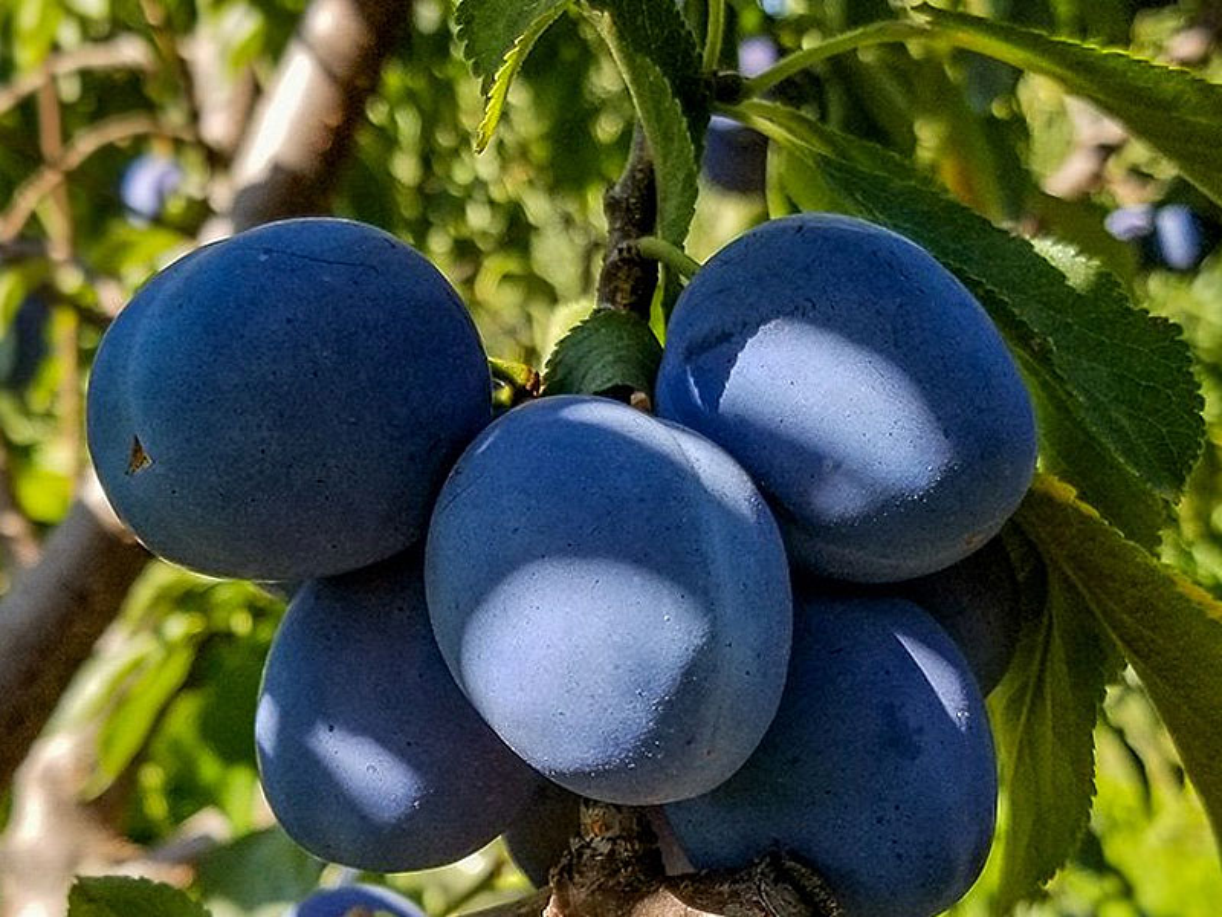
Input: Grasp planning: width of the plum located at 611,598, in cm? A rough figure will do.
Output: 4
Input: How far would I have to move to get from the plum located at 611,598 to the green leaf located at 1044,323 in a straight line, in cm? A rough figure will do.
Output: 7
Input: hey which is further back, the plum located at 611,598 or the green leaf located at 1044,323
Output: green leaf
